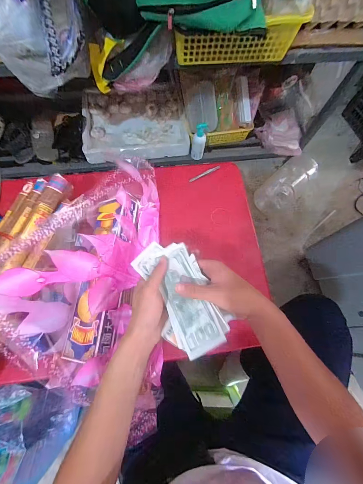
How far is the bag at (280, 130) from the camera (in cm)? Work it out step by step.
Edge pixels: (254, 131), (301, 131)
Actual size across the line of sight ≈ 21.3 cm
Apparent size = 301 - 254 = 47 px
Focal length ≈ 230 px
Distance = focal length * actual size / apparent size = 230 * 21.3 / 47 = 104.2 cm
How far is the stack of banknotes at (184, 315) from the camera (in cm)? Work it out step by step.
Edge pixels: (148, 245), (213, 349)
Actual size across the line of sight ≈ 19.1 cm
Apparent size = sqrt((213 - 148)^2 + (349 - 245)^2) = 123 px
Distance = focal length * actual size / apparent size = 230 * 19.1 / 123 = 35.7 cm
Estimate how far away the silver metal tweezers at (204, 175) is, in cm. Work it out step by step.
Edge pixels: (189, 181), (220, 166)
Actual size across the line of sight ≈ 8.5 cm
Apparent size = sqrt((220 - 189)^2 + (181 - 166)^2) = 34 px
Distance = focal length * actual size / apparent size = 230 * 8.5 / 34 = 57.5 cm
